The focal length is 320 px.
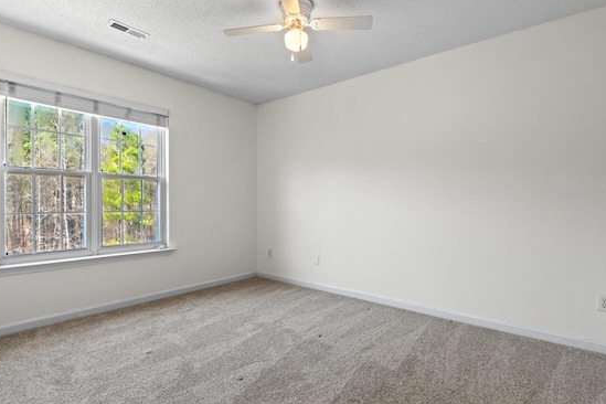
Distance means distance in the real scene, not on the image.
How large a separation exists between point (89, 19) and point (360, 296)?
3.68 m

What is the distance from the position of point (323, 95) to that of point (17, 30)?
302 centimetres

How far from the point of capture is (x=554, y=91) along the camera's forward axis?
8.53 ft

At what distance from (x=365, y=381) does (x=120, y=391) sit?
1.50 m

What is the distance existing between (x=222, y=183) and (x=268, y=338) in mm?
2331

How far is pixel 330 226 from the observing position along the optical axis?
4008 millimetres

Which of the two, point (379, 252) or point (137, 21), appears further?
point (379, 252)

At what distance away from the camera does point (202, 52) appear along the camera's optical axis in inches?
123

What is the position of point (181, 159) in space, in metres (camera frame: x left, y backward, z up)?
(1.48, -3.87, 0.51)

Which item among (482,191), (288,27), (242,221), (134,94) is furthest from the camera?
(242,221)

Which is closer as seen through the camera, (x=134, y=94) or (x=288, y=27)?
(x=288, y=27)

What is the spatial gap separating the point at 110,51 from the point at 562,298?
459 centimetres

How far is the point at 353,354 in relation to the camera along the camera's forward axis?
2.35 metres

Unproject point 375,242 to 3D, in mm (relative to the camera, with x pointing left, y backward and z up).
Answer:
(-828, -3599, -462)

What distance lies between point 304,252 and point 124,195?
2251 mm

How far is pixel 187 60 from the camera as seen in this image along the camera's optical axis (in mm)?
3298

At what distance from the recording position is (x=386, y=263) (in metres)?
3.51

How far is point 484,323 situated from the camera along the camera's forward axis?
2881mm

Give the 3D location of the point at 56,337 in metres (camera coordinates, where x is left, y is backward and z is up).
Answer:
(2.03, -2.59, -1.12)

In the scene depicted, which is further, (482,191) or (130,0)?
(482,191)

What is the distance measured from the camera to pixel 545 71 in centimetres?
264

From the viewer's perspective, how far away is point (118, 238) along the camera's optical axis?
3.43 m

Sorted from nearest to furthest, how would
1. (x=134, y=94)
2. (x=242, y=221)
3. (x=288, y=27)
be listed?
1. (x=288, y=27)
2. (x=134, y=94)
3. (x=242, y=221)
